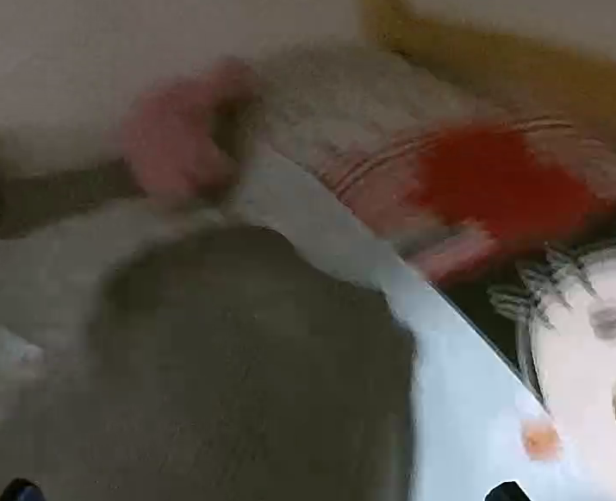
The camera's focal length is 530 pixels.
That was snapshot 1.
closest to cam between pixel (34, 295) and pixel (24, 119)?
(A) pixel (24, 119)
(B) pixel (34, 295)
B
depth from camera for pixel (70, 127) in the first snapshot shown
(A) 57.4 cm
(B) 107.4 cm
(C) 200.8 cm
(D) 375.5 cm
B
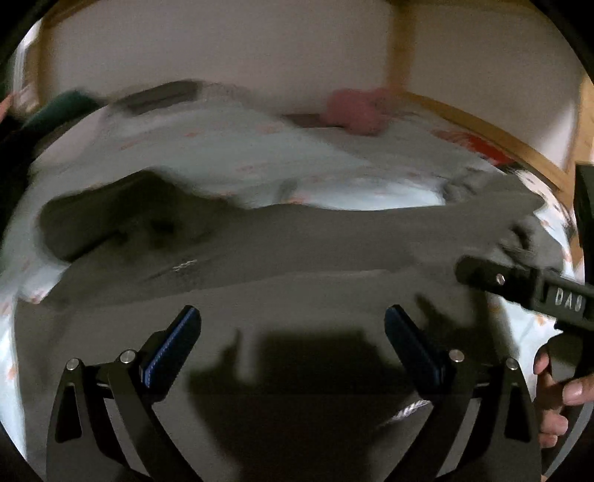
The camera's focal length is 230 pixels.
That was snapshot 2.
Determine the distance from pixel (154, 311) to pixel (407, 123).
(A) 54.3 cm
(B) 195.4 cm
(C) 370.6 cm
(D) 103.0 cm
D
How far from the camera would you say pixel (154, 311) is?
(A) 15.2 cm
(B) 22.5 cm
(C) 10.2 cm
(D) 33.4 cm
B
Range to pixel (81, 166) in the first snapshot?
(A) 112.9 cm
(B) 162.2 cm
A
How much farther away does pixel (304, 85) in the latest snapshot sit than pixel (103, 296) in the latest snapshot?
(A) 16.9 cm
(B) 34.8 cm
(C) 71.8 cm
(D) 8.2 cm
C
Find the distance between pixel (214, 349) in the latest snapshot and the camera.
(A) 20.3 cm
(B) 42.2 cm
A
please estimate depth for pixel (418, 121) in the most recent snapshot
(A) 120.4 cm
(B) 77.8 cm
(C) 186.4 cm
B
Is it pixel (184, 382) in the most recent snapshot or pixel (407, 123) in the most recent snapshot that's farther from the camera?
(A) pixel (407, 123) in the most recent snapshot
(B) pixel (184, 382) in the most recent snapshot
A
